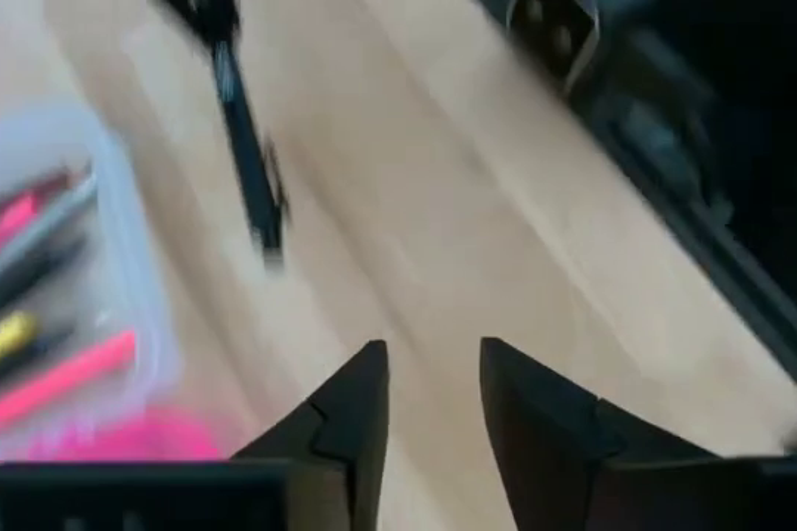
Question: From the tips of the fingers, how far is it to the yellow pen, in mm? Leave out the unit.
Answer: 189

